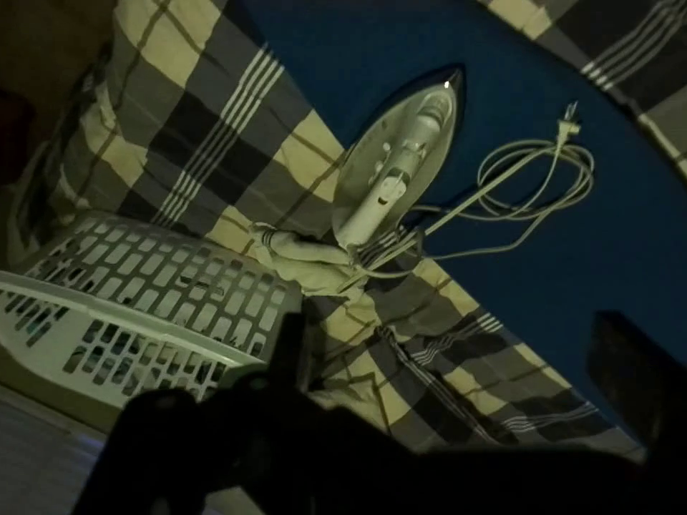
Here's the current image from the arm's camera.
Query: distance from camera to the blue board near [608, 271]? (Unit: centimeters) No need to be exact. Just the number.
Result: 75
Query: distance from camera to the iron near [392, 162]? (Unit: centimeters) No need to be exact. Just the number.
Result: 57
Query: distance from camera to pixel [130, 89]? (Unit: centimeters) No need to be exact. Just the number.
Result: 77
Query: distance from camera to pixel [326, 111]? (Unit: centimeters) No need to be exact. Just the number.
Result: 68
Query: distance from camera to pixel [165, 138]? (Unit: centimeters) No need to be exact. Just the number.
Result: 81
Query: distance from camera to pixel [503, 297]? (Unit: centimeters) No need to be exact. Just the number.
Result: 87
